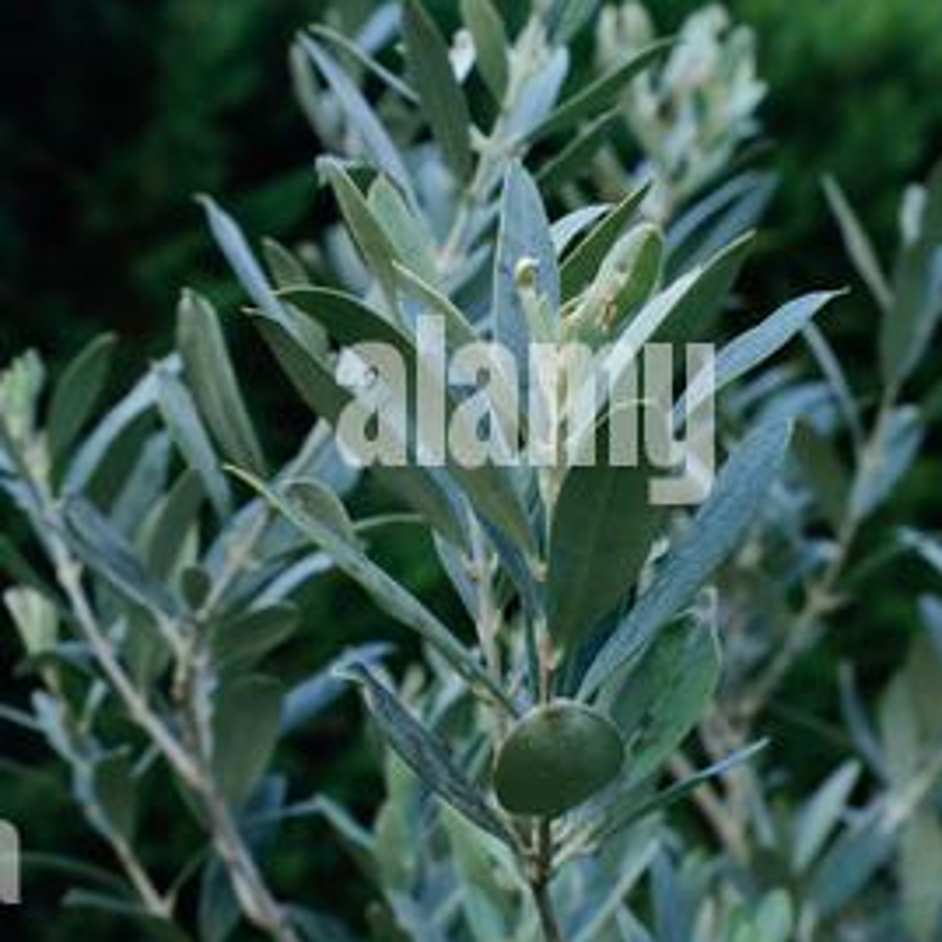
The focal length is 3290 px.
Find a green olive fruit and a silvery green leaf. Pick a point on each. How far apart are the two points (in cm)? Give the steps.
Green olive fruit: at (558, 758), depth ≈ 50.2 cm
Silvery green leaf: at (698, 551), depth ≈ 52.5 cm
Offset across the image ≈ 3.8 cm
Depth offset = 52.5 - 50.2 = 2.3 cm
Straight-line distance = √(offset across the image² + depth offset²) = √(3.8² + 2.3²) = 4.4 cm
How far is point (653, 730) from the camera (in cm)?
54.7
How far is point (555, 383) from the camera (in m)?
0.505
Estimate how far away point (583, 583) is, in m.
0.505
